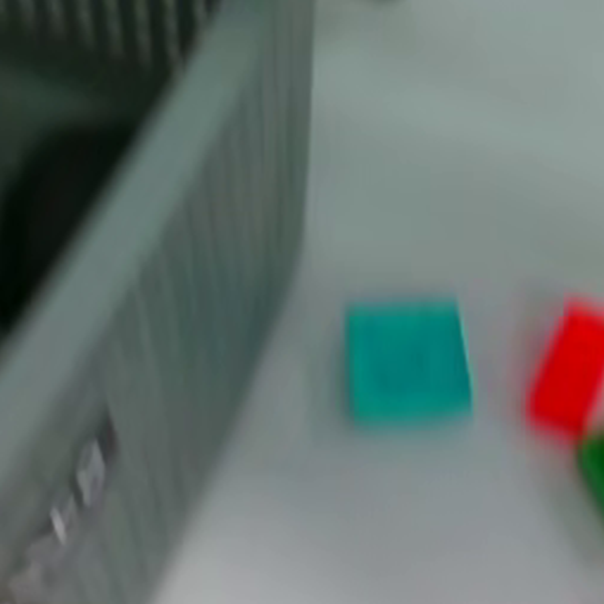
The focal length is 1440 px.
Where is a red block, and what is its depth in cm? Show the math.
Location: (574, 367)
Opposite edges: (549, 428), (598, 309)
Size in pixels = √((598 - 549)² + (428 - 309)²) = 129 px
True size ≈ 3.4 cm
Depth = focal length × true size / size in pixels = 1440 × 3.4 / 129 = 38.0 cm
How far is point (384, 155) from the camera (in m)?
0.443
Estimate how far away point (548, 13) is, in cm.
48.3
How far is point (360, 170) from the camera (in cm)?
43.9
